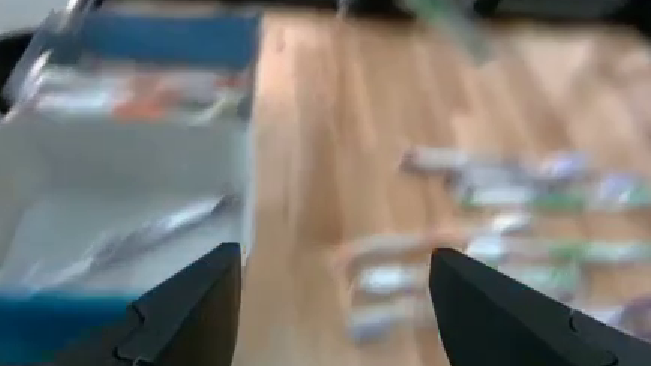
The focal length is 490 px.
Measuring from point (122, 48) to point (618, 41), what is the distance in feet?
2.150

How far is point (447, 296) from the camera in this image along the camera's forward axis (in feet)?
0.321

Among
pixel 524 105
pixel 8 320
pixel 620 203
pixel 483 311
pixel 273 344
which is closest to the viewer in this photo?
pixel 483 311

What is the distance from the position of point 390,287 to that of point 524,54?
1.365ft

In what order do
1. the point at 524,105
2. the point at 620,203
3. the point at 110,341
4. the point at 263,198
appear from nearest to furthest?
the point at 110,341 < the point at 263,198 < the point at 620,203 < the point at 524,105

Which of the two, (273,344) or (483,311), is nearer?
(483,311)

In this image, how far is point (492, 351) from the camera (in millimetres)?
81

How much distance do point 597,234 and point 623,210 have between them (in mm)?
49

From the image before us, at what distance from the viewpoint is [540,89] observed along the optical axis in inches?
23.40

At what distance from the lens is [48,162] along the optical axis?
37.7cm

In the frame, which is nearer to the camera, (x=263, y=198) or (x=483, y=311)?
(x=483, y=311)

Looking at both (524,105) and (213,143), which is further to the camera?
(524,105)

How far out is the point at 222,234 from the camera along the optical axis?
0.393 m

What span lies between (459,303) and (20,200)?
389 millimetres

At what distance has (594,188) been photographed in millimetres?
487

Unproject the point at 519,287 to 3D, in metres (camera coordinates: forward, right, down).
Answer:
(0.086, 0.033, 0.018)

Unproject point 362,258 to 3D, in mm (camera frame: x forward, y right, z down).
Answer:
(399, 29, 62)

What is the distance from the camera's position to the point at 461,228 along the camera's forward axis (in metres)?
0.431

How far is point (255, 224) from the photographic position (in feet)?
1.348

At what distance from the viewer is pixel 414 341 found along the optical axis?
0.356m

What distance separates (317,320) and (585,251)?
24.5cm

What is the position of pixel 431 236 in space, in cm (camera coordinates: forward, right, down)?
(42.2, 9.0, 4.6)

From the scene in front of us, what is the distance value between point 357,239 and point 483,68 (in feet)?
1.054
